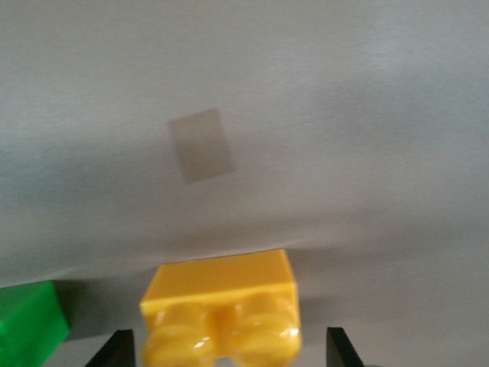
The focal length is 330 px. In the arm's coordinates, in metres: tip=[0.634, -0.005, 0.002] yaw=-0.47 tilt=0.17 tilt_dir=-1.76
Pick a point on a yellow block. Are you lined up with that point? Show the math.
Yellow block: pixel (224, 322)
Going straight down, the gripper lands at: (232, 323)
Error right in the image ~ -0.002 m
Error up in the image ~ 0.025 m
Image right, in the arm's axes = (cos(yaw), sin(yaw)) = (cos(-0.47), sin(-0.47)) = (0.892, -0.453)
Image up, in the arm's axes = (-sin(yaw), cos(yaw)) = (0.453, 0.892)
Move = error right * image right + error up * image up = -0.002 * (0.892, -0.453) + 0.025 * (0.453, 0.892) = (0.010, 0.023) m
Target = tip + move = (0.634, -0.005) + (0.010, 0.023) = (0.644, 0.018) m
Distance to move = sqrt(0.010**2 + 0.023**2) = 0.025 m
Lined up (within 0.02 m)? 0.025 >= 0.02, so no
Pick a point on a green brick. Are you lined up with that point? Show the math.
Green brick: pixel (14, 345)
Going straight down, the gripper lands at: (232, 323)
Error right in the image ~ -0.087 m
Error up in the image ~ 0.017 m (measured parallel to the ground, though from here the point appears below the landing spot)
Image right, in the arm's axes = (cos(yaw), sin(yaw)) = (cos(-0.47), sin(-0.47)) = (0.892, -0.453)
Image up, in the arm's axes = (-sin(yaw), cos(yaw)) = (0.453, 0.892)
Move = error right * image right + error up * image up = -0.087 * (0.892, -0.453) + 0.017 * (0.453, 0.892) = (-0.070, 0.055) m
Target = tip + move = (0.634, -0.005) + (-0.070, 0.055) = (0.564, 0.050) m
Distance to move = sqrt((-0.070)**2 + 0.055**2) = 0.089 m
Lined up (within 0.02 m)? 0.089 >= 0.02, so no
